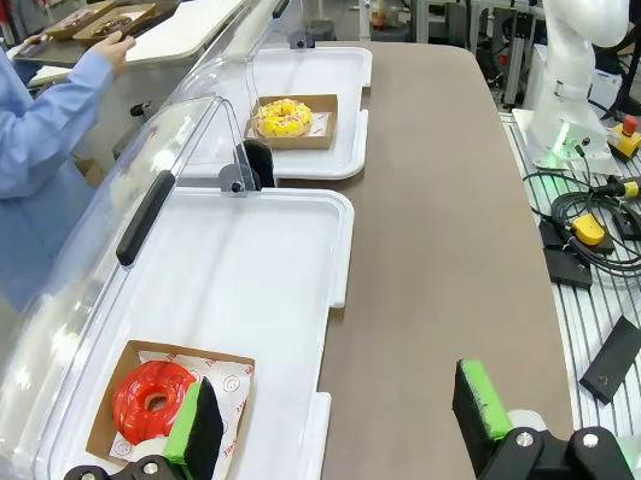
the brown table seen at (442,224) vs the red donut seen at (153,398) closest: red donut
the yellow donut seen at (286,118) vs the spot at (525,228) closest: spot at (525,228)
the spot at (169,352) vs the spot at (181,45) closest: spot at (169,352)
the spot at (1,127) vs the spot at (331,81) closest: spot at (1,127)
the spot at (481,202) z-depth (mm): 630
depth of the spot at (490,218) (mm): 603
